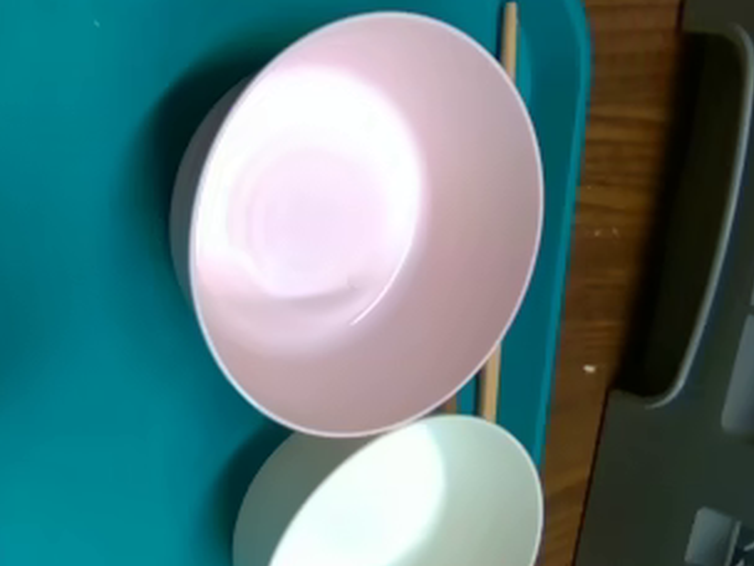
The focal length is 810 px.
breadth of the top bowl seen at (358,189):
4.5 inches
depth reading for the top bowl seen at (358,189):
10.6 inches
